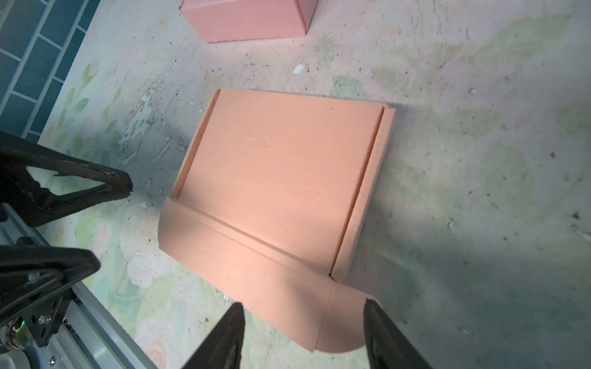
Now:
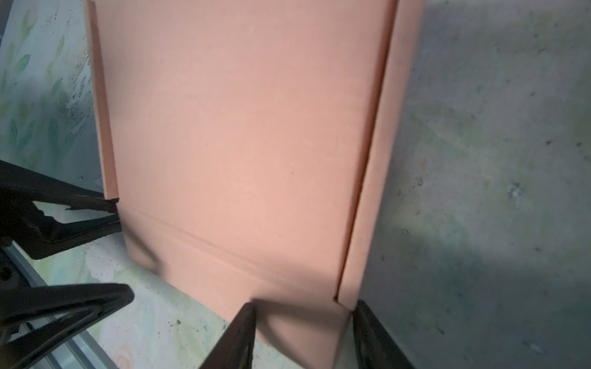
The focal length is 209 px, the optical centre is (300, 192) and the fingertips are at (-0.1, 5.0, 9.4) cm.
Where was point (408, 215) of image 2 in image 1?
[382, 237]
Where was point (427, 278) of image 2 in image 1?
[395, 283]
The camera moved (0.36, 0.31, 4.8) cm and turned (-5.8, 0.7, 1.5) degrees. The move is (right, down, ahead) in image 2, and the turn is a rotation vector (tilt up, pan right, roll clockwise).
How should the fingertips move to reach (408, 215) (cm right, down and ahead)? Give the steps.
In image 1: (382, 237)
Lens distortion: small
With the camera's turn undone = (382, 237) rotated by (5.8, -0.7, -1.5) degrees = (379, 213)
Parallax in x = 379 - 408 = -29 px
Pixels from centre = 379 - 300 = 79 px
Depth = (focal length * move right - pixels from centre * move ahead) / parallax = (209 * 0.36 - 79 * 4.8) / (-29) = (75.24 - 379.2) / (-29) = -303.96 / (-29) = 10.5 cm
Right of the camera: about 5.4 cm
Down from the camera: about 1.0 cm
From the fingertips = (right, down, depth) - fingertips = (5.4, 1.0, 10.5) - (-0.1, 5.0, 9.4) = (5.5, -4.0, 1.1) cm
If I closed now, would that point be between the fingertips? no
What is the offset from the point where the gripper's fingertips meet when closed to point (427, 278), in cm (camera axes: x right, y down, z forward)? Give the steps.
In image 1: (395, 283)
Lens distortion: small
With the camera's turn undone = (395, 283) rotated by (5.8, -0.7, -1.5) degrees = (390, 256)
Parallax in x = 390 - 427 = -37 px
Pixels from centre = 390 - 300 = 90 px
Depth = (focal length * move right - pixels from centre * move ahead) / parallax = (209 * 0.36 - 90 * 4.8) / (-37) = (75.24 - 432) / (-37) = -356.76 / (-37) = 9.6 cm
Right of the camera: about 5.8 cm
Down from the camera: about 3.7 cm
From the fingertips = (right, down, depth) - fingertips = (5.8, 3.7, 9.6) - (-0.1, 5.0, 9.4) = (5.9, -1.3, 0.2) cm
If I closed now, would that point be between the fingertips? no
